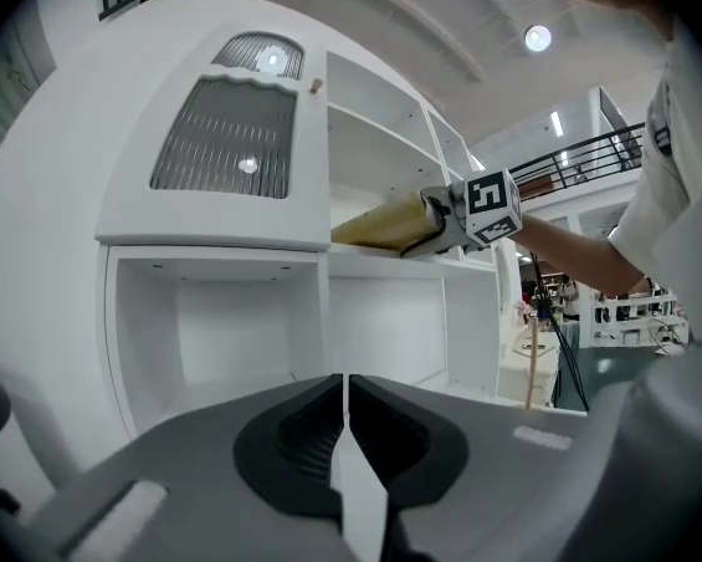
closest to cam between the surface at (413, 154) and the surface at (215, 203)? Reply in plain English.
Closer: the surface at (215, 203)
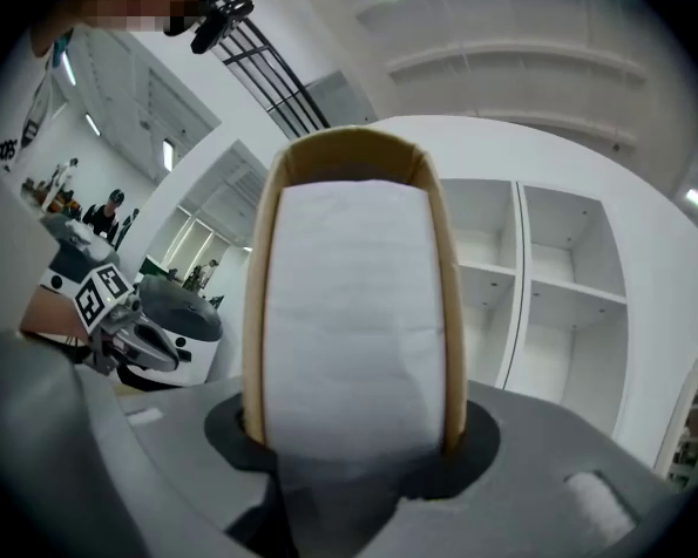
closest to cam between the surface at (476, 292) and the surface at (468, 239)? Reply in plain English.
Closer: the surface at (476, 292)
